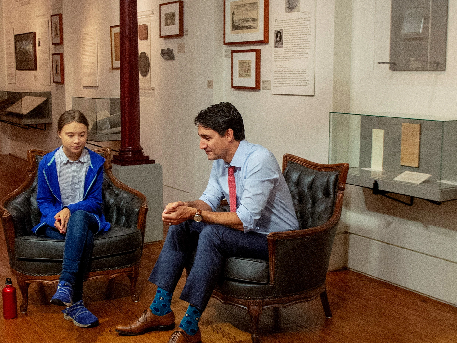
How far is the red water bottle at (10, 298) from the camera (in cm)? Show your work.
Edge pixels: (8, 277), (10, 319)
Actual span ≈ 25.7 cm
Span in pixels = sqrt((10 - 8)^2 + (319 - 277)^2) = 42 px
Focal length ≈ 590 px
Depth = focal length * actual span / span in pixels = 590 * 25.7 / 42 = 361.0 cm
